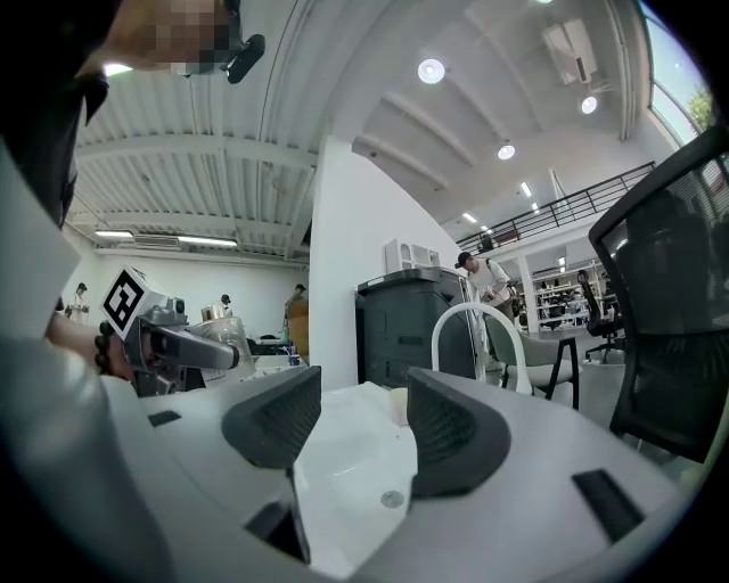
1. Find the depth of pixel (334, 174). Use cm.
113.6cm.
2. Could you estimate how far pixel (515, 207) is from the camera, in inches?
159.3in.
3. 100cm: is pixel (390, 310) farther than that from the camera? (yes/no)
No.
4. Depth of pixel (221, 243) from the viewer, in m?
2.693m.
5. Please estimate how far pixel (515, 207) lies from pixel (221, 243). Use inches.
301.4in.
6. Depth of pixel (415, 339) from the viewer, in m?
0.720m.
